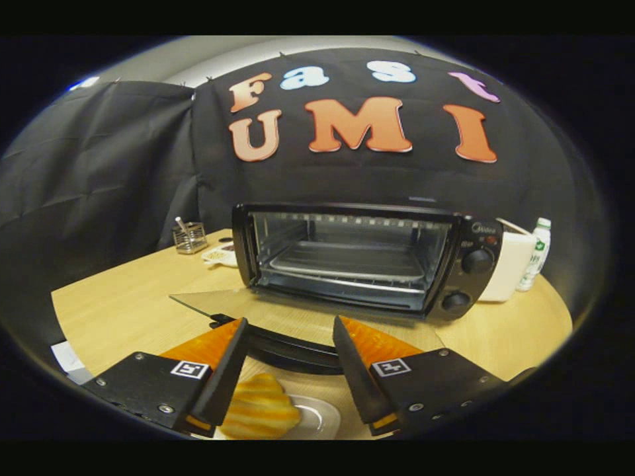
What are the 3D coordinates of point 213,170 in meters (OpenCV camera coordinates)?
(-0.561, -0.438, 1.042)

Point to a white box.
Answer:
[507, 268]

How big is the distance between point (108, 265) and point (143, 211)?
356 mm

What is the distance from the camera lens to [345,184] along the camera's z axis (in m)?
0.844

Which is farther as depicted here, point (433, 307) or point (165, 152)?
point (165, 152)

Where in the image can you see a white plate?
[319,416]

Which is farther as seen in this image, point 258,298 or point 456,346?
point 258,298

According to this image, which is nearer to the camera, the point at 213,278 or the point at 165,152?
the point at 213,278

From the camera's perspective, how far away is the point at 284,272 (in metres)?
0.320

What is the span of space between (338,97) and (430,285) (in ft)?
2.839

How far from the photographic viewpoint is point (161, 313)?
281mm

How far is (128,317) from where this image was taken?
0.812 ft

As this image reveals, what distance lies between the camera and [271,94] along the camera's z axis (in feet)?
2.573

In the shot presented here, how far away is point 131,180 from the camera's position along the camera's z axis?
2.300 feet

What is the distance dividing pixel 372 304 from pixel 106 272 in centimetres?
72.7

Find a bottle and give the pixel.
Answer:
[536,254]

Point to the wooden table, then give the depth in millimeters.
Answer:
(128, 304), 286 millimeters

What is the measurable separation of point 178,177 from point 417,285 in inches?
47.20

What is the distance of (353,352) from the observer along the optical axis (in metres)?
0.097

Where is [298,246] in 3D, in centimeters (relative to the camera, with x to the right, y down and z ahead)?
(-3.7, 1.9, 42.8)

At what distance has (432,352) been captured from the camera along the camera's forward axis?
0.255 ft
